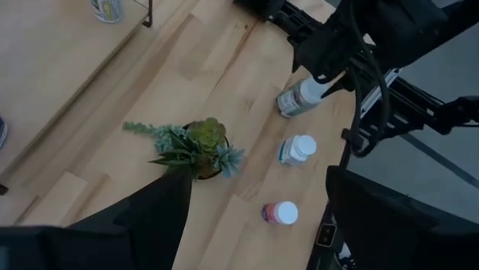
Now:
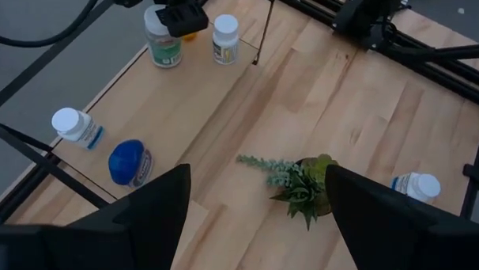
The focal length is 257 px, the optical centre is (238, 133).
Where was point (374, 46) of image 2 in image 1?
[270, 17]
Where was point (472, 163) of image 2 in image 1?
[349, 128]
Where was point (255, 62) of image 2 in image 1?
[148, 24]
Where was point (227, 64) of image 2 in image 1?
[110, 22]
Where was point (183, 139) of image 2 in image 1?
[52, 103]
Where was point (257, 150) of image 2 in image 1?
[146, 116]
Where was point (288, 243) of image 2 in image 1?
hidden
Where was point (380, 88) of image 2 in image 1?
[276, 59]
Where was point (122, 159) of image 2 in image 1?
out of view
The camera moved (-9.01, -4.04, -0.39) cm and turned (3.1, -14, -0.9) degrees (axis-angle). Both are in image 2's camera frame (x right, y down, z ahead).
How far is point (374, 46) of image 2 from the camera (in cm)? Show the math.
In image 1: (270, 17)
Lens distortion: small
With the camera's turn undone = (270, 17) rotated by (-3.1, 14, 0.9) degrees = (337, 28)
Parallax in x = 337 - 374 = -37 px
Pixels from centre = 337 - 238 = 99 px
Depth = (focal length * move right - pixels from centre * move ahead) / parallax = (257 * (-9.01) - 99 * (-0.39)) / (-37) = (-2315.57 - (-38.61)) / (-37) = -2276.96 / (-37) = 61.5 cm
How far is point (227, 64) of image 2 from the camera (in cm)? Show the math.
In image 1: (110, 22)
Lens distortion: small
With the camera's turn undone = (110, 22) rotated by (-3.1, 14, 0.9) degrees = (184, 45)
Parallax in x = 184 - 227 = -43 px
Pixels from centre = 184 - 238 = -54 px
Depth = (focal length * move right - pixels from centre * move ahead) / parallax = (257 * (-9.01) - (-54) * (-0.39)) / (-43) = (-2315.57 - 21.06) / (-43) = -2336.63 / (-43) = 54.3 cm
